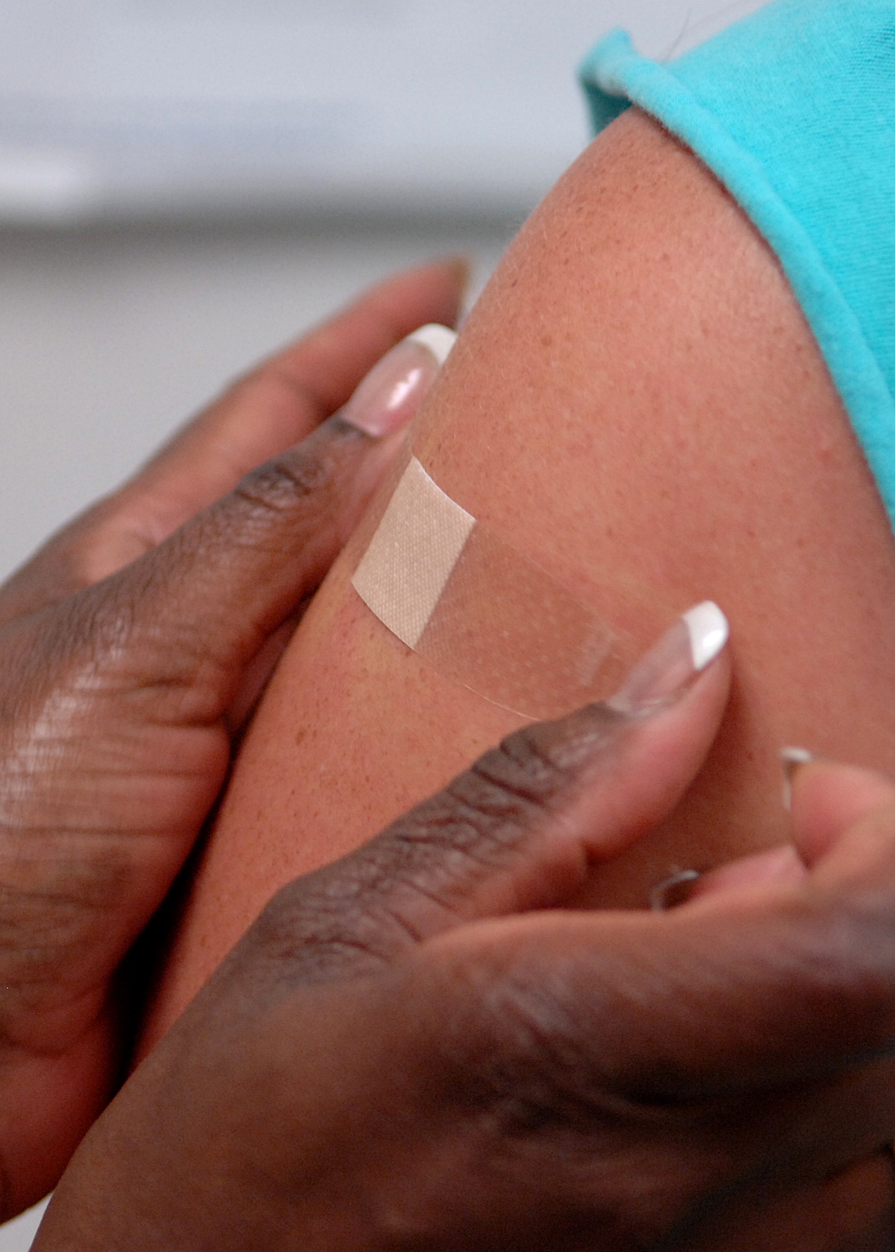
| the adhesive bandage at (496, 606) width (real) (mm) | 20 |
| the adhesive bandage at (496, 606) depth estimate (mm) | 228 |
